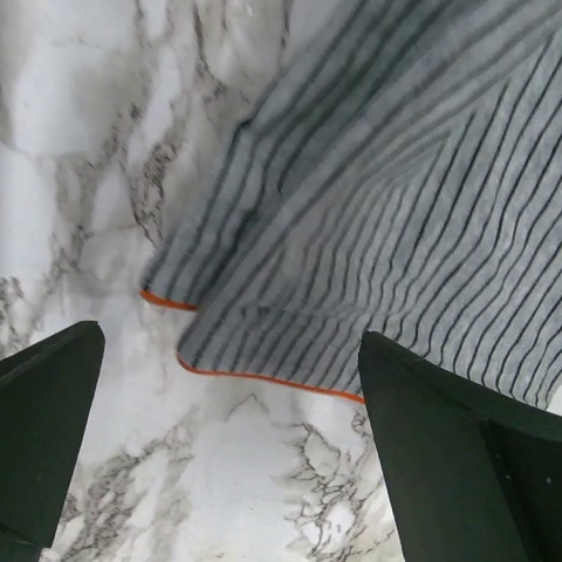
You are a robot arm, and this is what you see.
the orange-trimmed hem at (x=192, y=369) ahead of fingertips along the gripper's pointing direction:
0.5 inches.
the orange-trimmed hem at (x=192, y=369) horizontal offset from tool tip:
Left by 0.5 inches.
